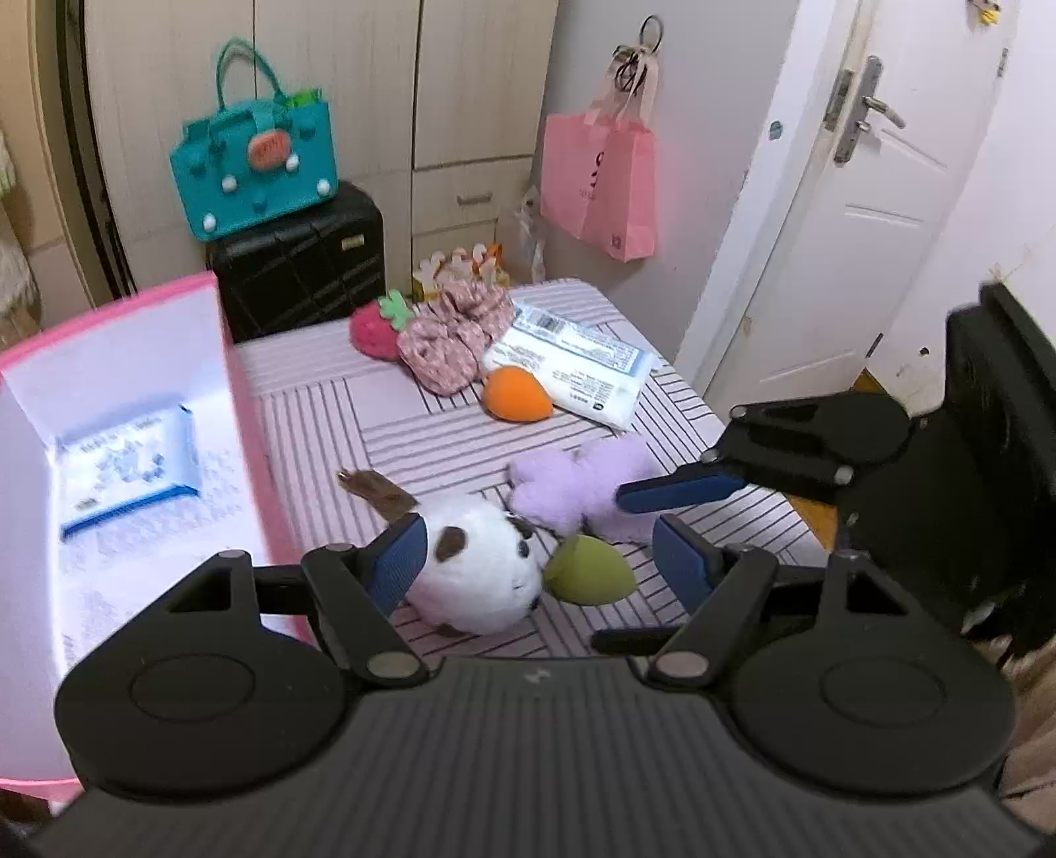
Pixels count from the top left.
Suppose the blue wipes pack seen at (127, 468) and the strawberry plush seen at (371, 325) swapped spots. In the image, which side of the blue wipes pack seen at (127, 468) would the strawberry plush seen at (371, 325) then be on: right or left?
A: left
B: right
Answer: A
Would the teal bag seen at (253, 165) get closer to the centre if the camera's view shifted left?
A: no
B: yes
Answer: B
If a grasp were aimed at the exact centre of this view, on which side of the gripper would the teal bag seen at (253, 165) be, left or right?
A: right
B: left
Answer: B
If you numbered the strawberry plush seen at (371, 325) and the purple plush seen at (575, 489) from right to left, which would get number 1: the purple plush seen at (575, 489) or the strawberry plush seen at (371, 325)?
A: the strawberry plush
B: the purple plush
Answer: B
